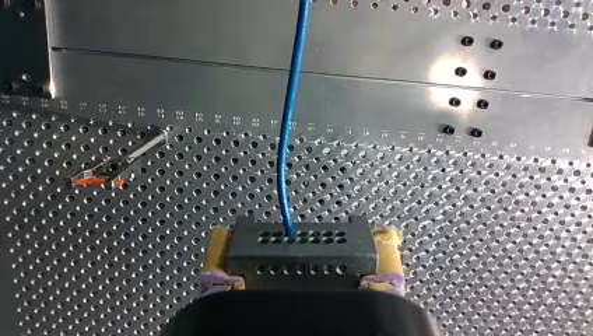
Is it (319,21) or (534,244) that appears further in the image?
(534,244)

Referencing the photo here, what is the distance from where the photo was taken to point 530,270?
0.507 metres

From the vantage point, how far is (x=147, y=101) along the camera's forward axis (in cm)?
44.1

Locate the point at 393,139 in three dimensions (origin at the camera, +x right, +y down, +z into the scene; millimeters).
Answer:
(103, -44, 456)

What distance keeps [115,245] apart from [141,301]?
0.257 ft

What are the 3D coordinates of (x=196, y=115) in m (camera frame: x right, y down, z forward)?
(-0.108, -0.068, 0.446)

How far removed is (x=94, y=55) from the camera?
16.79 inches

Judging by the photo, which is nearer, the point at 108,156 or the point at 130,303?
the point at 108,156

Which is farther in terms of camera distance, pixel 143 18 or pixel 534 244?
pixel 534 244

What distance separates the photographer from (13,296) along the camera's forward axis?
0.509 metres

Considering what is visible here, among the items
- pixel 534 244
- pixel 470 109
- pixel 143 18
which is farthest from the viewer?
pixel 534 244

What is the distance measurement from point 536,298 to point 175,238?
0.442 meters

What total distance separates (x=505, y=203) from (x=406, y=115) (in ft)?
0.515

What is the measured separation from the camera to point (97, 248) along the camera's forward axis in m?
0.491

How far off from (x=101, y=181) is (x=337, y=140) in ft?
0.807

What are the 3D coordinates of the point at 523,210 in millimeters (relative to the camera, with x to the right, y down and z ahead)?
(258, 35, 484)

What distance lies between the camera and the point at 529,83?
43.9 cm

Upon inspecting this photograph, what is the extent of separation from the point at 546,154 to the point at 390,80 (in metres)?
0.193

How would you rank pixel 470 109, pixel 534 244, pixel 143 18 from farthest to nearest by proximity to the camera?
1. pixel 534 244
2. pixel 470 109
3. pixel 143 18

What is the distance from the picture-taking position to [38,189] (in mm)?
468

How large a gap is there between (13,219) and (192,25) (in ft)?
0.982

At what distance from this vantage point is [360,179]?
0.470 m

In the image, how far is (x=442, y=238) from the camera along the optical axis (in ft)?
1.618
